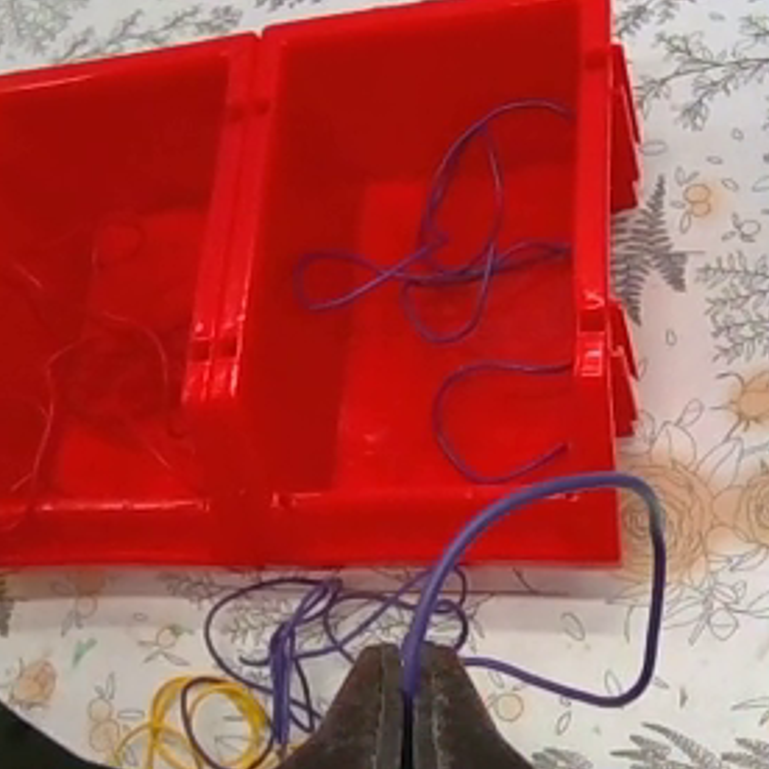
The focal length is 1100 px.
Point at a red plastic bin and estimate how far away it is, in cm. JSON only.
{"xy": [59, 380], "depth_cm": 43.6}
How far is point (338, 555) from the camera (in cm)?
35.7
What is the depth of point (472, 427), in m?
0.39
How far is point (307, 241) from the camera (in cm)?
38.1
